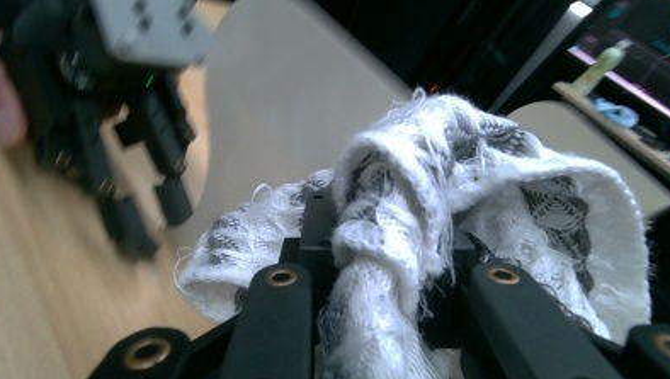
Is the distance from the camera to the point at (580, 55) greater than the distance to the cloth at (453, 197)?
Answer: Yep
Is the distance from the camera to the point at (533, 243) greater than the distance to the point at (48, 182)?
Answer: Nope
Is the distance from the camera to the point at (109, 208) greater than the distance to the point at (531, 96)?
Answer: Nope
